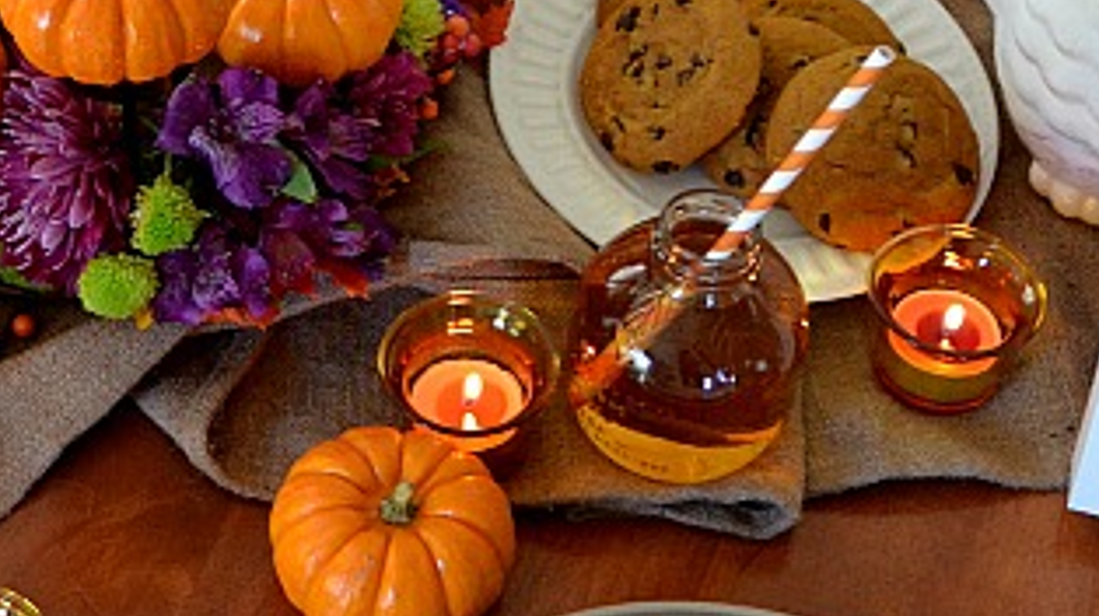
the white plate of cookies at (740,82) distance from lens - 1.71 m
